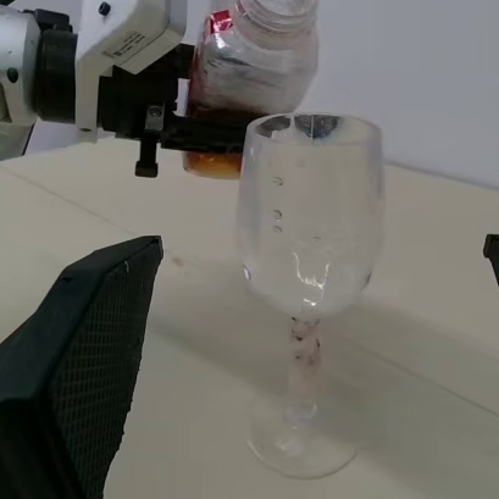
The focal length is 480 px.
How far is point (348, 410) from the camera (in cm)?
29.8
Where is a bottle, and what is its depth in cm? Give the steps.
Position in the image: (254, 49)
Edges: (203, 33), (317, 48)
Size in the image = sqrt((317 - 203)**2 + (48 - 33)**2) = 115 px
True size ~ 5.3 cm
Depth = focal length * true size / size in the image = 480 * 5.3 / 115 = 22.1 cm
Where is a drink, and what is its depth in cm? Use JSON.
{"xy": [211, 164], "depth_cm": 26.5}
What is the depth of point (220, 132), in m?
0.249
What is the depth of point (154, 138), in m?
0.246
